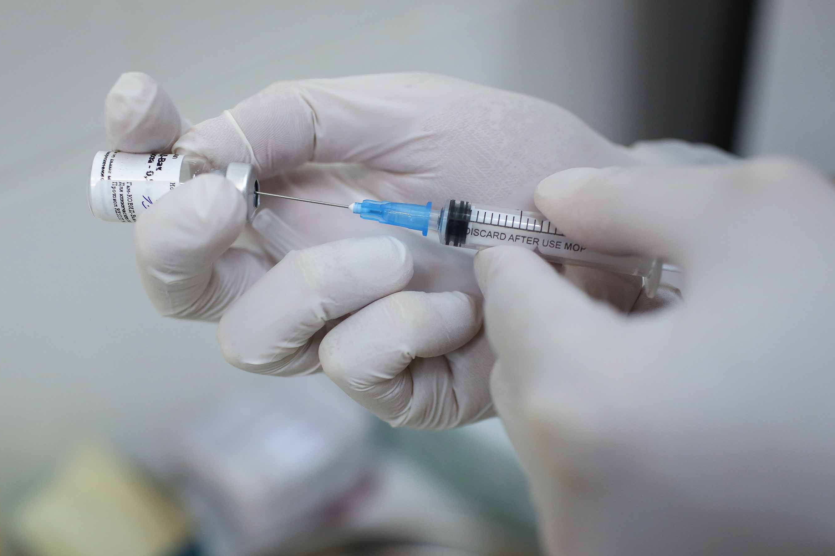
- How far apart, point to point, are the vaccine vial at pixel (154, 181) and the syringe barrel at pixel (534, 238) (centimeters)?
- Somewhere around 9.7 centimetres.
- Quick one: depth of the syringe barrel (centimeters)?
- I'd estimate 23.1 centimetres.
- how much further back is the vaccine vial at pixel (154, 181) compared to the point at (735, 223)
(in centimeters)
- Looks like 3.0 centimetres.
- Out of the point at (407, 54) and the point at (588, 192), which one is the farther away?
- The more distant is the point at (407, 54).
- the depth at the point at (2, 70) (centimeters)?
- 25.7 centimetres from the camera.
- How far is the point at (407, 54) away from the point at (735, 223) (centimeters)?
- That's roughly 18.4 centimetres.
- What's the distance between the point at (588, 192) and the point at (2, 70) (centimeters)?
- Best guess: 16.9 centimetres.
